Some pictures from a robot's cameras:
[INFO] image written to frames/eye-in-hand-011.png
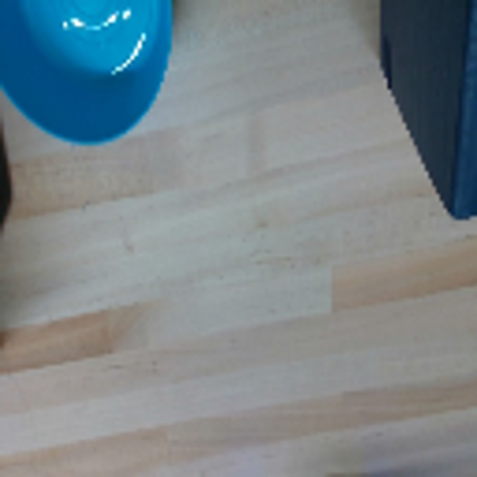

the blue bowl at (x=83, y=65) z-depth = 311 mm
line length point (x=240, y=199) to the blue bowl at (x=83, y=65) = 131 mm
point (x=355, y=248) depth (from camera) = 374 mm
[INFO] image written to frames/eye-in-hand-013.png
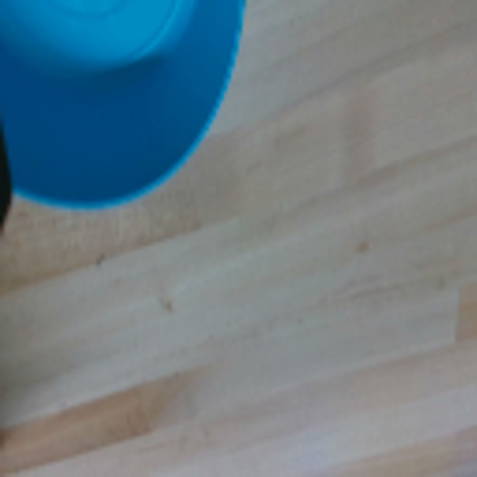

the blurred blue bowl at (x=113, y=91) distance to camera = 178 mm
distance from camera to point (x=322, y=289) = 253 mm
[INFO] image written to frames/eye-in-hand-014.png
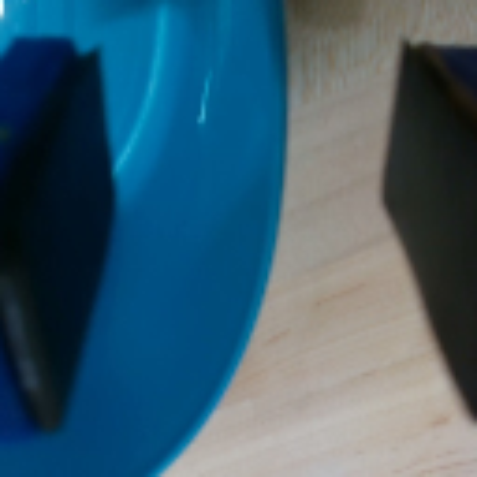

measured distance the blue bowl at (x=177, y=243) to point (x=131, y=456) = 26 mm
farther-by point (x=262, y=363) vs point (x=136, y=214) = 51 mm
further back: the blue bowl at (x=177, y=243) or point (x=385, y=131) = point (x=385, y=131)
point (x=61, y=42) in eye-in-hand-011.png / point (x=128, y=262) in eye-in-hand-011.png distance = 134 mm
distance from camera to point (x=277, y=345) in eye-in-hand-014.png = 133 mm
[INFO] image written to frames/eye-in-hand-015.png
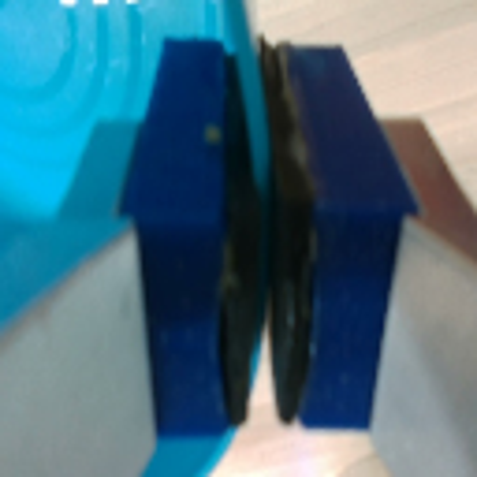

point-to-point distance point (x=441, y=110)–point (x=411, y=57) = 36 mm
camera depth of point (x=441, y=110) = 291 mm
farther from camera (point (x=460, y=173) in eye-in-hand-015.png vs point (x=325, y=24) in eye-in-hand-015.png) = point (x=460, y=173) in eye-in-hand-015.png
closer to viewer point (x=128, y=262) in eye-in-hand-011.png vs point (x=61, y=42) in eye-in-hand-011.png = point (x=61, y=42) in eye-in-hand-011.png
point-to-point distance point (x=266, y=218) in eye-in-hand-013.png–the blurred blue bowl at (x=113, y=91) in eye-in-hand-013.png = 87 mm
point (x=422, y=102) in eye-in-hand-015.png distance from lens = 288 mm
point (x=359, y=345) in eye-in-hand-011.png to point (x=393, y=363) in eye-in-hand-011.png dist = 36 mm
